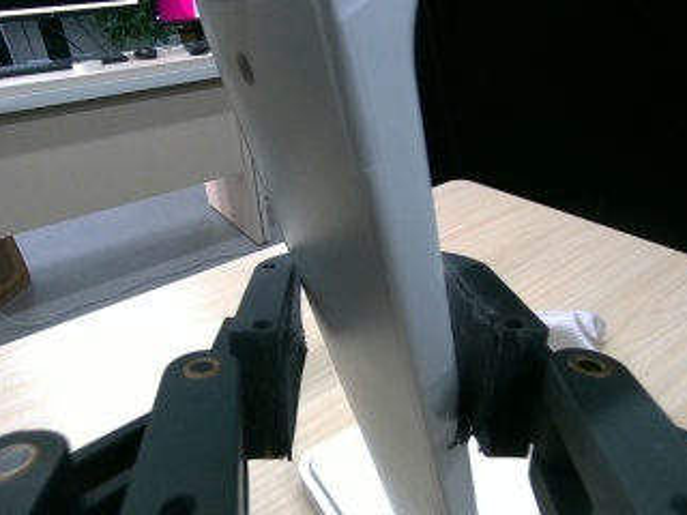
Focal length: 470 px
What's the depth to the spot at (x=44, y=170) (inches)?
Around 54.6 in

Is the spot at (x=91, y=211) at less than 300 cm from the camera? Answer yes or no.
Yes

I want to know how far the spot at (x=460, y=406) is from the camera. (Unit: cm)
Around 8.1 cm

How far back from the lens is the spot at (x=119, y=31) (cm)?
Around 345.6 cm

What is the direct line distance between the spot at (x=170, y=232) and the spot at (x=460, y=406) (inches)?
Around 85.4 in

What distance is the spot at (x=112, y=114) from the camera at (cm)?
Around 142.2 cm

